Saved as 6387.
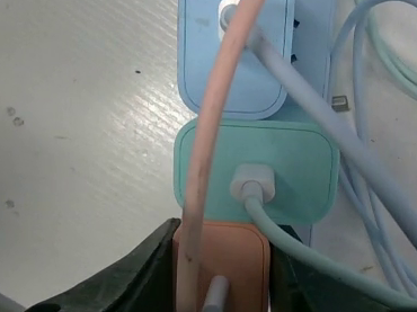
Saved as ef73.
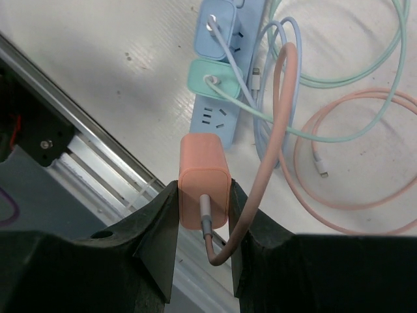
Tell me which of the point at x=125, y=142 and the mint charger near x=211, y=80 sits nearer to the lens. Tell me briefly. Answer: The mint charger near x=211, y=80, I think.
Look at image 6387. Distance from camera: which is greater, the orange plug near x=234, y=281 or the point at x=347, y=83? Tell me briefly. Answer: The point at x=347, y=83 lies farther out.
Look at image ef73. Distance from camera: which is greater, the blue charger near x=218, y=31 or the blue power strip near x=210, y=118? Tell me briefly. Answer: I think the blue power strip.
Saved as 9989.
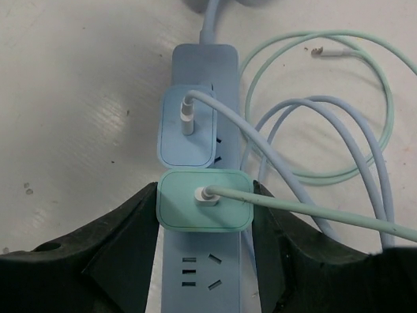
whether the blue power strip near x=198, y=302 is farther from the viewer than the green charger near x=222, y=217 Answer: yep
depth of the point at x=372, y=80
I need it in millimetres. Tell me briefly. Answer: That's 227 mm.
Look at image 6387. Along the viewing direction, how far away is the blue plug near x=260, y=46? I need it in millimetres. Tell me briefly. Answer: I'd estimate 89 mm.
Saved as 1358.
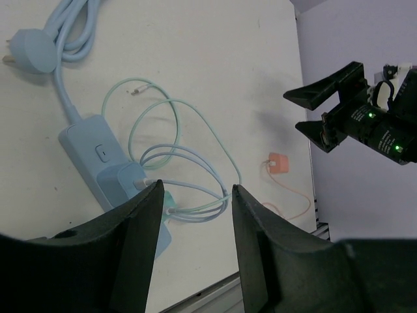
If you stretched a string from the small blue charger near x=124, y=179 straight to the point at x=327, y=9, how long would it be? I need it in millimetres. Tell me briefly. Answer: Just about 881 mm.
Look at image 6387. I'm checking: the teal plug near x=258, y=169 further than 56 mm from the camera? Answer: yep
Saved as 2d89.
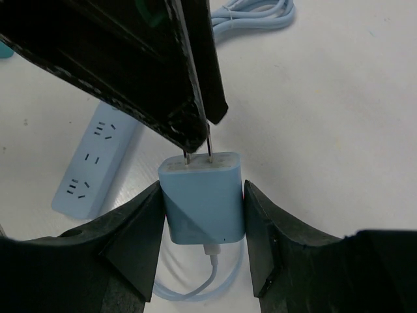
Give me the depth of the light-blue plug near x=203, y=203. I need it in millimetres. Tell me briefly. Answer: About 124 mm.
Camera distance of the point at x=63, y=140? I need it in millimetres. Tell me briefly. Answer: Estimated at 318 mm.
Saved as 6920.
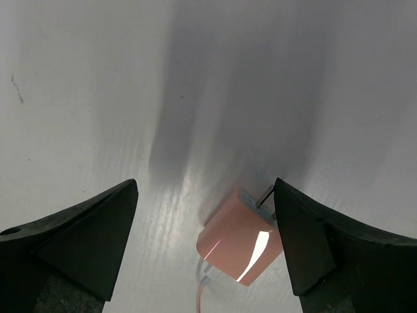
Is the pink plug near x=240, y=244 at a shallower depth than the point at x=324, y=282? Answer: nope
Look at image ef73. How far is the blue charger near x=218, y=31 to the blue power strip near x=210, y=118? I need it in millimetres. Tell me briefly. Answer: That's roughly 84 mm.
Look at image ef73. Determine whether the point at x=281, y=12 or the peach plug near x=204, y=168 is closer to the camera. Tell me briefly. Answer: Pretty sure it's the peach plug near x=204, y=168.
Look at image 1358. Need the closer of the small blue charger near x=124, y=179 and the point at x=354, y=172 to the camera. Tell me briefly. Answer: The small blue charger near x=124, y=179 is closer.
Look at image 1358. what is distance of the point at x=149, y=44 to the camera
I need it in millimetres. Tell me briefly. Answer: Around 352 mm.
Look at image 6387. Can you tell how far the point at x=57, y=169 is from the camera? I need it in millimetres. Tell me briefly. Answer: The camera is 183 mm from the point at x=57, y=169.
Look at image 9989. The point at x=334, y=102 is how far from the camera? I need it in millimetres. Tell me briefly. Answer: It's roughly 223 mm from the lens.
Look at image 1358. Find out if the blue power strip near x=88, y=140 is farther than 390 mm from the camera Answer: nope
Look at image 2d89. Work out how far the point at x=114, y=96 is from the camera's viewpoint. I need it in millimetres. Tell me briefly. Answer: I'd estimate 98 mm.
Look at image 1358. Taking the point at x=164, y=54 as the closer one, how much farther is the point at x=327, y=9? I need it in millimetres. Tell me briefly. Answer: Just about 432 mm.
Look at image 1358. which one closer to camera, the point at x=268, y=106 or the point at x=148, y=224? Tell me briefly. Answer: The point at x=148, y=224 is closest.
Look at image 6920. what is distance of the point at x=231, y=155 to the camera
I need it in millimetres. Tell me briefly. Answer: I'd say 160 mm.
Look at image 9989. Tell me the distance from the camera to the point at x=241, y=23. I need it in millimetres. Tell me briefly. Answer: The camera is 238 mm from the point at x=241, y=23.
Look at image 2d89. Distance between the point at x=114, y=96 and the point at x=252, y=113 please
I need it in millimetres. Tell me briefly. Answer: ~238 mm
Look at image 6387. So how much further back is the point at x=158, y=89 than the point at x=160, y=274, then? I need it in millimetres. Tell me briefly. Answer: Around 75 mm, I think.
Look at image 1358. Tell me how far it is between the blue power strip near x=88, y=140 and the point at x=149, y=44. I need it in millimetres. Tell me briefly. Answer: I'd say 177 mm.
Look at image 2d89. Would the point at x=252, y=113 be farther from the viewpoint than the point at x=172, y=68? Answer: yep
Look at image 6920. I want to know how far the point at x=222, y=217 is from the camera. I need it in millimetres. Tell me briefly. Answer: It's about 150 mm away.
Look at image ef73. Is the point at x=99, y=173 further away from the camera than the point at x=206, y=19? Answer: yep
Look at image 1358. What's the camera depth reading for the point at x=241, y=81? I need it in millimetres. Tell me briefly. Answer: It's roughly 517 mm from the lens.
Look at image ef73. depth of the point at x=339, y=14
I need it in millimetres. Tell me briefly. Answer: Looks like 228 mm.
